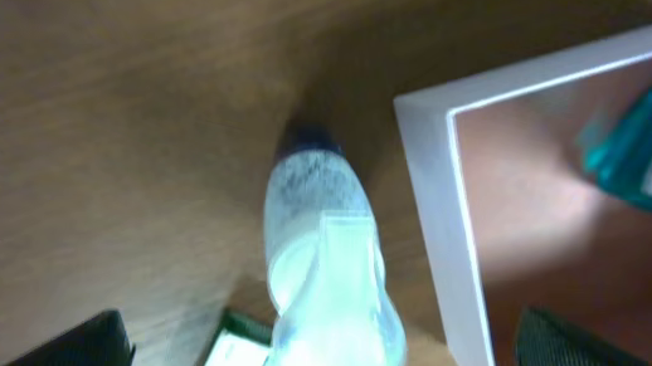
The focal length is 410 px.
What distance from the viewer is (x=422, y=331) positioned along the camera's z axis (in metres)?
0.303

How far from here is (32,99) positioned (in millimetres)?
245

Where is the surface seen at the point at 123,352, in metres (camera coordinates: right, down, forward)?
(-0.047, 0.039, 0.094)

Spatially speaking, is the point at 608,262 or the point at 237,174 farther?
the point at 608,262

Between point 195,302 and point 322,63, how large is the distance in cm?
18.4

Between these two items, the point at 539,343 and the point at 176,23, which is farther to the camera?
the point at 176,23

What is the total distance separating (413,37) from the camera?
0.248 meters

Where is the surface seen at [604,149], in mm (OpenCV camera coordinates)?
(184, -22, 267)

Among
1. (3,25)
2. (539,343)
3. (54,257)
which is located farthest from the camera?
(54,257)

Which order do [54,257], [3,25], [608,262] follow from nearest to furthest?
[3,25] → [54,257] → [608,262]

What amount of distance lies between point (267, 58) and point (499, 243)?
20.0 cm

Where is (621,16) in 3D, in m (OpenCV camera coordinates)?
(0.185, -0.104, 0.253)

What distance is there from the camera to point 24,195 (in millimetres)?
259

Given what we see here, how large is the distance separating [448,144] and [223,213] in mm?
159

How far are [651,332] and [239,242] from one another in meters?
0.276

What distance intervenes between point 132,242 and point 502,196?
251 millimetres

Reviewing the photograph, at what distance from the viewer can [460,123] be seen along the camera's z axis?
0.860ft

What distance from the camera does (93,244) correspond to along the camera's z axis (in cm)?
27.0

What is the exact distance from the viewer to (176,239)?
0.273 metres

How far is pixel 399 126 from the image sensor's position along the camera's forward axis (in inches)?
10.19

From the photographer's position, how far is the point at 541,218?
0.931ft

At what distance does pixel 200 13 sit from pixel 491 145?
7.80 inches

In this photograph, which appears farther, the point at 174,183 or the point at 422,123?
the point at 174,183
